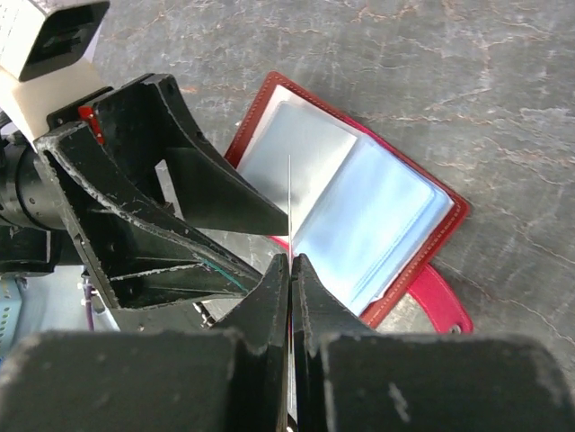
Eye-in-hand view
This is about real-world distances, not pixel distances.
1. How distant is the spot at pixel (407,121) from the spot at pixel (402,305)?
Going straight from the spot at pixel (402,305) to the spot at pixel (407,121) covers 11.1 cm.
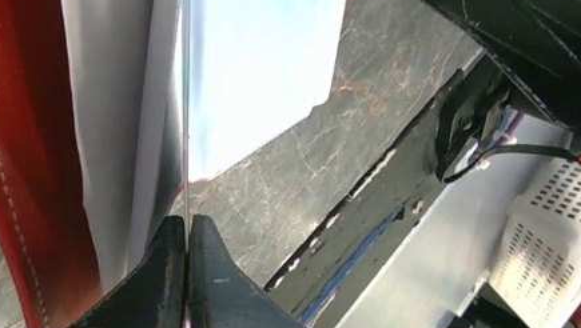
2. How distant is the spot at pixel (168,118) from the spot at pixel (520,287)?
Going straight from the spot at pixel (520,287) to the spot at pixel (168,118) covers 77.7 cm.
